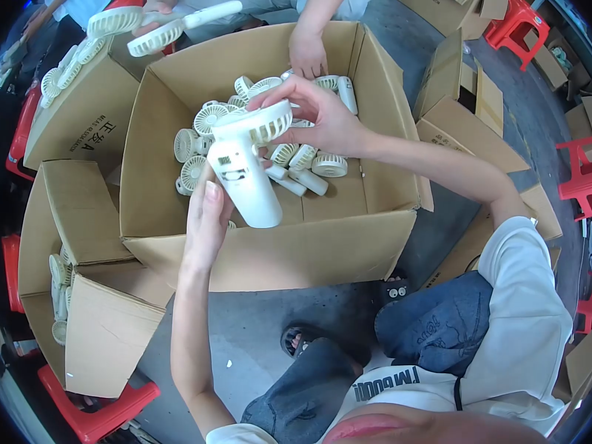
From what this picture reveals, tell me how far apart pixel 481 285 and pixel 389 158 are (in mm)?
191

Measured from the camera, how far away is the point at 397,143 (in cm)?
24.7

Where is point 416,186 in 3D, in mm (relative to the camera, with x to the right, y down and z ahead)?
(177, -53, 299)

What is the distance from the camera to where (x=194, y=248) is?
223 mm

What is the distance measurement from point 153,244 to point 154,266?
88 mm

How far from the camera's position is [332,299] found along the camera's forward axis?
1.977ft

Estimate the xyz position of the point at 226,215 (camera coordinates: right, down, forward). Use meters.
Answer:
(-0.086, -0.008, 0.274)

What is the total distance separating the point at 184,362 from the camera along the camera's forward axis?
247 mm

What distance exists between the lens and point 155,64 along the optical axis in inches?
15.14

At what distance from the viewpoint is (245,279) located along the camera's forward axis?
42.9 centimetres

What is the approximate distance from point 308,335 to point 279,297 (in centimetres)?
13.3

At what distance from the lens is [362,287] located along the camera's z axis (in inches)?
23.58

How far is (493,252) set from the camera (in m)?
0.178

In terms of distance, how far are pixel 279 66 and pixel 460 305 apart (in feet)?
2.139

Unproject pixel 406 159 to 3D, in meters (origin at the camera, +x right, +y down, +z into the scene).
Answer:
(0.136, -0.077, 0.249)

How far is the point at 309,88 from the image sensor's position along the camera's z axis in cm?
20.9
